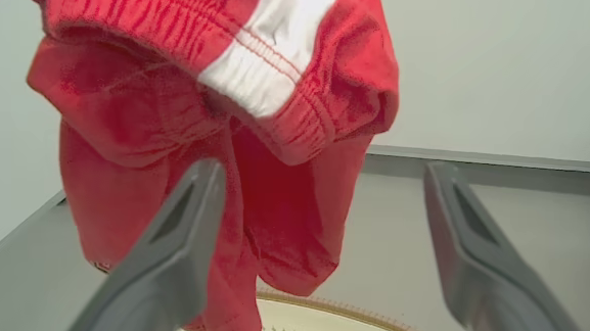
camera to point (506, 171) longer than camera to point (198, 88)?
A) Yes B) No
A
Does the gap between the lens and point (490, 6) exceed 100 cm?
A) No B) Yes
A
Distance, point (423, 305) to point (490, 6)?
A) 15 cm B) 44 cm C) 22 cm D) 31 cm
B
